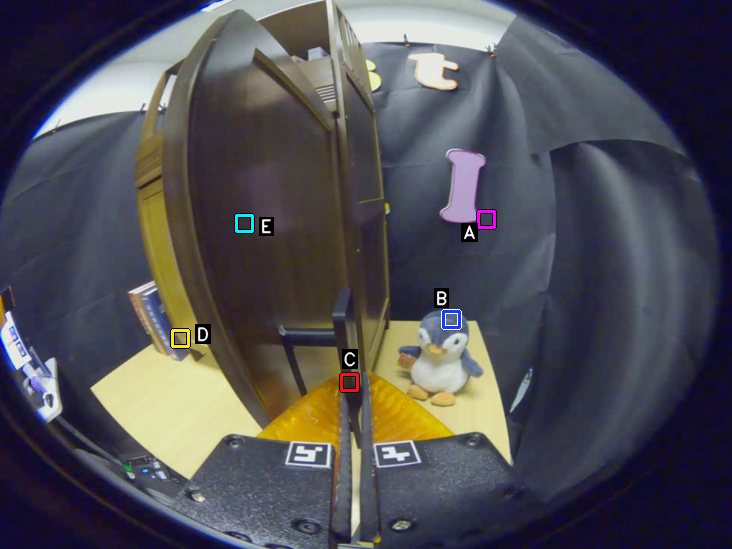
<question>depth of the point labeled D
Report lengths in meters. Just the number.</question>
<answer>0.548</answer>
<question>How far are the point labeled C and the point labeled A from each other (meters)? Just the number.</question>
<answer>0.862</answer>
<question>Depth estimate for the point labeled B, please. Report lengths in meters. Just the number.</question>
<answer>0.424</answer>
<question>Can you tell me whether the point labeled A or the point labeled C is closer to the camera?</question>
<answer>point labeled C</answer>
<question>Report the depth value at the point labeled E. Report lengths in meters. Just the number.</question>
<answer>0.115</answer>
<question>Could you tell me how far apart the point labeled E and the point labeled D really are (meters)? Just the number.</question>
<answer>0.698</answer>
